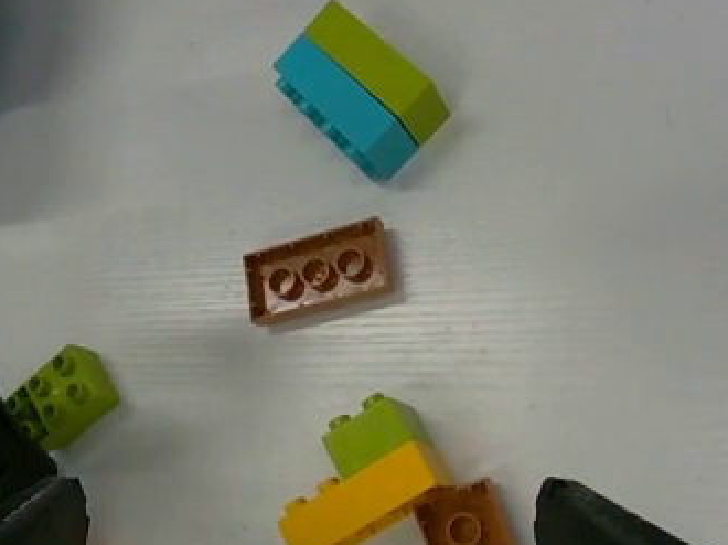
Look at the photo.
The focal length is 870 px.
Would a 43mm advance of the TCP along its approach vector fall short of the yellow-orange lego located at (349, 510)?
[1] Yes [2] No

1

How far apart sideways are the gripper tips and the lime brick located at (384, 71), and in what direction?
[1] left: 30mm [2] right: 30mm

2

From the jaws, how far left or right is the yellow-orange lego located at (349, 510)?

right: 16mm

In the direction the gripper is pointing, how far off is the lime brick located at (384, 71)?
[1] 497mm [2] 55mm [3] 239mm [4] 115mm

3

